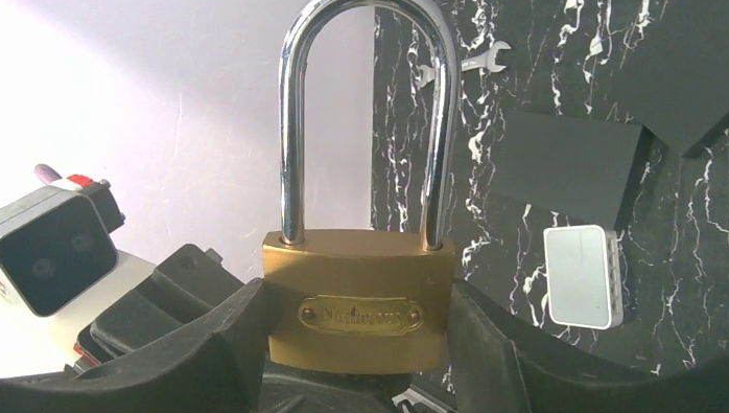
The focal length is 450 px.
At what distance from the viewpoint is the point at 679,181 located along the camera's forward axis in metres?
0.402

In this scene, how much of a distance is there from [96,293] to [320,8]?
0.164 m

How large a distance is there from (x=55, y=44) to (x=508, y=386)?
753 millimetres

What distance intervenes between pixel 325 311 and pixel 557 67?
47.3 centimetres

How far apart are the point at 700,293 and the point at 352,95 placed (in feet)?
2.140

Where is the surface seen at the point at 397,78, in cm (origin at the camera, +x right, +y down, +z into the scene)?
(5.5, -21.1, 76.3)

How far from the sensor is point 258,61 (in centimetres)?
78.0

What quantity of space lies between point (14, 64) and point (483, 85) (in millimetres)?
622

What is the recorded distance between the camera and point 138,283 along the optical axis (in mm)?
202

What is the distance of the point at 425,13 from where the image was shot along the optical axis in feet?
0.343

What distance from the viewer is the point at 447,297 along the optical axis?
134 mm

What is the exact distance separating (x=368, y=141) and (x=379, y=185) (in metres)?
0.090

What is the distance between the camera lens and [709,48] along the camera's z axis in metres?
0.363

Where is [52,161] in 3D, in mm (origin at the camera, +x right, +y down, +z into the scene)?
(-436, -62, 632)

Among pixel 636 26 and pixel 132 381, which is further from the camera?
pixel 636 26

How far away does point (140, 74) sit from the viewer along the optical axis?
685 millimetres

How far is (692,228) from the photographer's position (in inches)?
15.40

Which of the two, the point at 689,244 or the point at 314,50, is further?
the point at 314,50

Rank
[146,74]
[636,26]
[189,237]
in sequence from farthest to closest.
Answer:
[189,237]
[146,74]
[636,26]

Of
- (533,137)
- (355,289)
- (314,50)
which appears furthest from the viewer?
(314,50)

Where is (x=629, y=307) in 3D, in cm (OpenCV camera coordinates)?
(26.1, 10.0, 43.7)

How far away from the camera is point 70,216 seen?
188 millimetres

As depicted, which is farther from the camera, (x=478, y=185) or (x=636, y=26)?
(x=478, y=185)
